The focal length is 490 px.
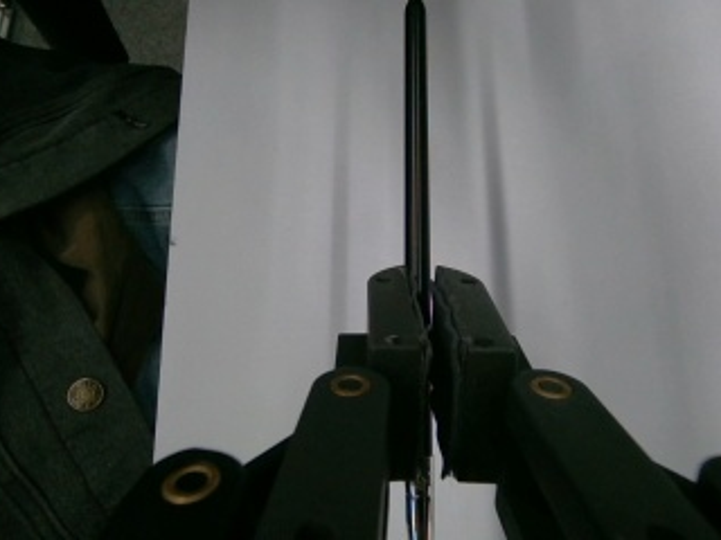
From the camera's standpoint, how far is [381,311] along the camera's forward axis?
0.281 ft

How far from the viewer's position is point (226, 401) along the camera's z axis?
0.186 meters

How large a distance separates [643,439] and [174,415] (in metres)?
0.168

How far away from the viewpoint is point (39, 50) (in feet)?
1.225

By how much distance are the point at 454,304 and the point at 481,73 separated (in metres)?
0.159

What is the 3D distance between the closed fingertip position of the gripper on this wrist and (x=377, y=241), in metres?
0.086

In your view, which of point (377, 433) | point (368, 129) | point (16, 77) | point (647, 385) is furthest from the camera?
point (16, 77)

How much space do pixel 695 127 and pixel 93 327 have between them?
0.309 meters

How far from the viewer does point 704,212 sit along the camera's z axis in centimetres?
18.1

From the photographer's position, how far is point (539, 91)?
0.205 metres

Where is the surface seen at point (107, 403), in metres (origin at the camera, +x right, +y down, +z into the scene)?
(-0.139, 0.074, 0.271)

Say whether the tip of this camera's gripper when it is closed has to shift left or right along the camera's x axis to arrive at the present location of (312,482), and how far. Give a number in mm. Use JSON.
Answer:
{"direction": "left", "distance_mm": 17}

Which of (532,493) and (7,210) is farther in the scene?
(7,210)

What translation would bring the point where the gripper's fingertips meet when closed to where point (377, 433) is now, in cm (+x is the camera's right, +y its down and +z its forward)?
(-0.9, 1.4, -5.1)

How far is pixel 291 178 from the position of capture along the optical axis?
8.27 inches

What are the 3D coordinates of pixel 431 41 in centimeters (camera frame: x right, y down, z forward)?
(3.2, -10.3, 22.0)

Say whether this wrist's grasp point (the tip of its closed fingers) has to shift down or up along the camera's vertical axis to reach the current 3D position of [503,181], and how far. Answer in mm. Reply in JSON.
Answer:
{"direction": "up", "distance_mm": 42}

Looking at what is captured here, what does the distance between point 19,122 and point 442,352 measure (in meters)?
0.323

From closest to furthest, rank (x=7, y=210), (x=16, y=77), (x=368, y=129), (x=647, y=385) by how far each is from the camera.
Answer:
(x=647, y=385) < (x=368, y=129) < (x=7, y=210) < (x=16, y=77)

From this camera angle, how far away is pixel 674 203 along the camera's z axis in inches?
7.22

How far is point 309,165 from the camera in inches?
8.28

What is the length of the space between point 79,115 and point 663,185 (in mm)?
322

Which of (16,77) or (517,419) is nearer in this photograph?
(517,419)

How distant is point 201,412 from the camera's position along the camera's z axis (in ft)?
0.611

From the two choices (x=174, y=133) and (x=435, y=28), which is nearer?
(x=435, y=28)

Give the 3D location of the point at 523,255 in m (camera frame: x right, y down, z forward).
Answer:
(0.063, -0.006, 0.186)
